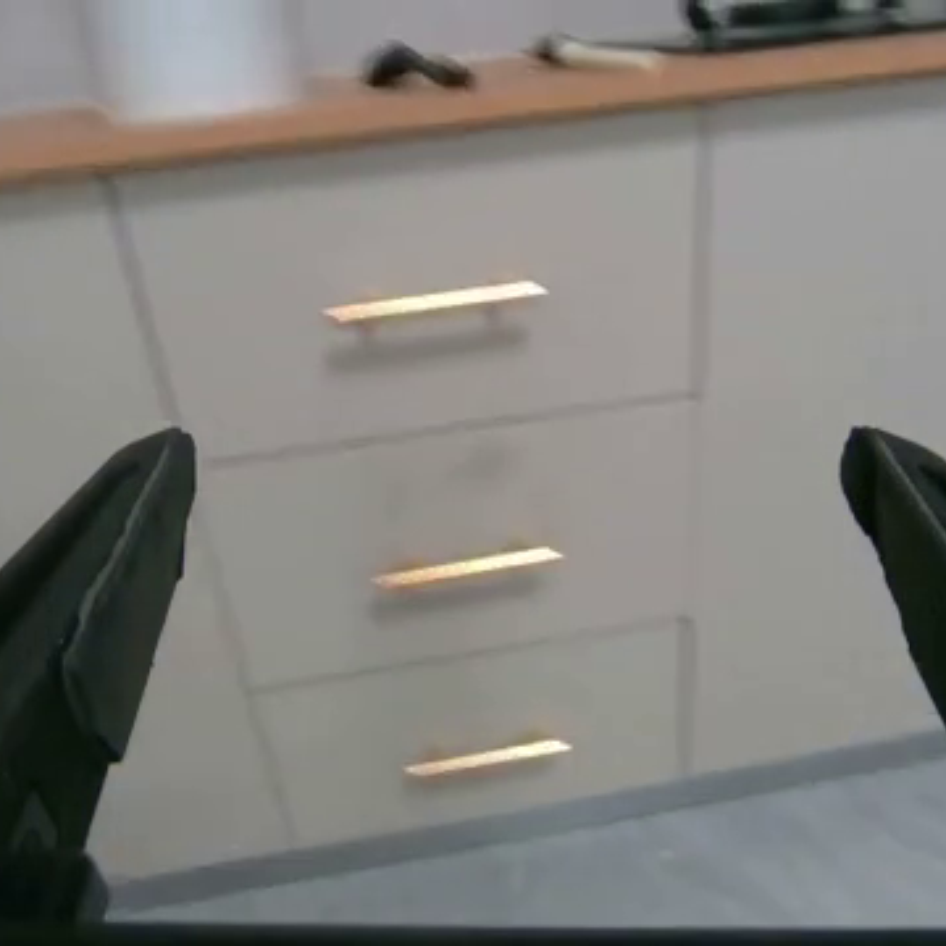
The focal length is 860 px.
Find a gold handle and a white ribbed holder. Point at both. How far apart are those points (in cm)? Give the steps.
Gold handle: pixel (513, 561), depth ≈ 68.2 cm
White ribbed holder: pixel (193, 56), depth ≈ 50.3 cm
Gap in the image plane ≈ 37.5 cm
Depth gap = 68.2 - 50.3 = 17.9 cm
Distance = √(gap in the image plane² + depth gap²) = √(37.5² + 17.9²) = 41.6 cm
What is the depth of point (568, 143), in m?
0.541
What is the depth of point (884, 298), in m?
0.635
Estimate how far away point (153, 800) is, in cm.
74.9
